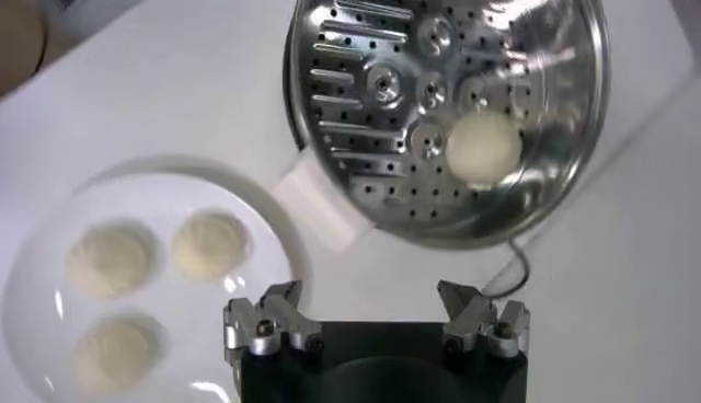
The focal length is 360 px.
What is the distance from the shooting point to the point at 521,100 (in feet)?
1.327

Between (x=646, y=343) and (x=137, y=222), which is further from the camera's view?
(x=646, y=343)

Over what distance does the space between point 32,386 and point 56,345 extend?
4.5cm

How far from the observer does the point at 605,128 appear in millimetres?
640

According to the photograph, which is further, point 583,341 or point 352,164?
point 583,341

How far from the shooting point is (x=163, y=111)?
428 millimetres

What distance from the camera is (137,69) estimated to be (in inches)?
16.44

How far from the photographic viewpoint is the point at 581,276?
558mm

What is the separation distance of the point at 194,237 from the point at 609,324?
2.136ft

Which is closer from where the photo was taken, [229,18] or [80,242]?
[80,242]

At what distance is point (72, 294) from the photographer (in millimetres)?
403

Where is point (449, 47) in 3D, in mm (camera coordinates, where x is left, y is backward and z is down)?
(-100, -375, -163)

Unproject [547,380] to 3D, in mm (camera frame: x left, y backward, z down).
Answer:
(-299, -552, 276)

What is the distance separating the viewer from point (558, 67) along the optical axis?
379 mm

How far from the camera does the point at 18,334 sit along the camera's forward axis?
0.389m

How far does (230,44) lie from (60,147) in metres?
0.226

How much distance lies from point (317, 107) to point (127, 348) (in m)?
0.362

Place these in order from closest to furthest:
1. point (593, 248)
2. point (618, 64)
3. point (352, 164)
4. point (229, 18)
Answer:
1. point (352, 164)
2. point (229, 18)
3. point (593, 248)
4. point (618, 64)

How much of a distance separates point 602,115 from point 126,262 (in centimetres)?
54.0

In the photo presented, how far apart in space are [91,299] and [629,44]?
929 mm

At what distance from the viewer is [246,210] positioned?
1.447ft

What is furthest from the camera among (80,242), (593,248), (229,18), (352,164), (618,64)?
(618,64)

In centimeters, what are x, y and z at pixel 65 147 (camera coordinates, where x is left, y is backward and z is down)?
(32.5, -39.9, -6.2)
